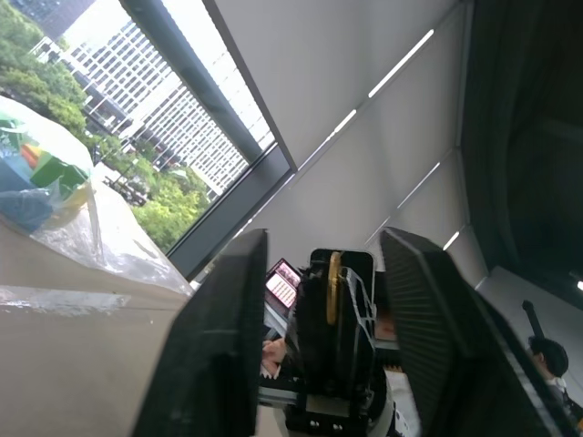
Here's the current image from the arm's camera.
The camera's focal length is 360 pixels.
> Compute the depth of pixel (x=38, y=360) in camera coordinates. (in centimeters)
The camera is 28.6 centimeters from pixel (x=38, y=360).
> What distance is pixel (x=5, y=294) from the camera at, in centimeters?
About 31.5 centimeters from the camera.
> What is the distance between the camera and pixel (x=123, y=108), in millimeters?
Close to 1449 millimeters.
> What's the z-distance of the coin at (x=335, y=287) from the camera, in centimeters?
The camera is 16.5 centimeters from the coin at (x=335, y=287).
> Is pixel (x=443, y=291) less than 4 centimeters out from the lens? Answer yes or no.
No
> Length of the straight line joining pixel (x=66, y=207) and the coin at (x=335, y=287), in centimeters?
That's roughly 40.6 centimeters.
